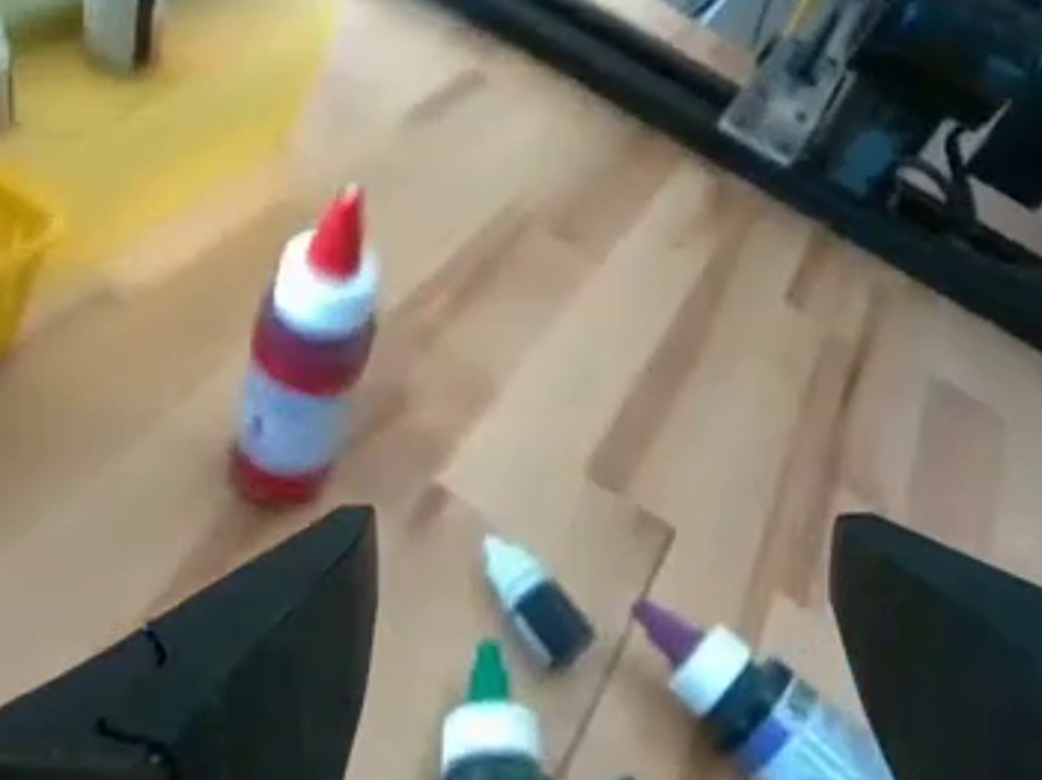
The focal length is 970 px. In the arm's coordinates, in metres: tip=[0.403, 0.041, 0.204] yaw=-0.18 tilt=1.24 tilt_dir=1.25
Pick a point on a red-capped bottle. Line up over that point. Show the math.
Red-capped bottle: at (299, 358)
Going straight down, the gripper lands: below the picture
Error right in the picture ~ -0.035 m
Error up in the picture ~ 0.139 m
Picture right, in the arm's axes = (cos(yaw), sin(yaw)) = (cos(-0.18), sin(-0.18)) = (0.984, -0.179)
Picture up, in the arm's axes = (-sin(yaw), cos(yaw)) = (0.179, 0.984)
Move = error right * picture right + error up * picture up = -0.035 * (0.984, -0.179) + 0.139 * (0.179, 0.984) = (-0.010, 0.143) m
Target = tip + move = (0.403, 0.041) + (-0.010, 0.143) = (0.393, 0.184) m
Distance to move = sqrt((-0.010)**2 + 0.143**2) = 0.143 m
Lined up before moving (within 0.02 m)? 0.143 >= 0.02, so no
